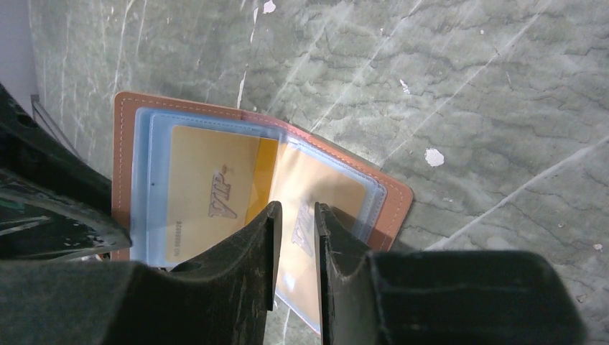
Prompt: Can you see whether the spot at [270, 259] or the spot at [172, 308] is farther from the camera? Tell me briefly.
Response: That would be the spot at [270, 259].

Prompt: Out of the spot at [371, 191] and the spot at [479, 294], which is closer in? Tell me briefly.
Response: It's the spot at [479, 294].

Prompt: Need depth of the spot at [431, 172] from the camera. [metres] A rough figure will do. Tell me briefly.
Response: 0.12 m or so.

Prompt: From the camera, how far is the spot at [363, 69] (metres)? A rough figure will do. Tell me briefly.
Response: Roughly 0.13 m.

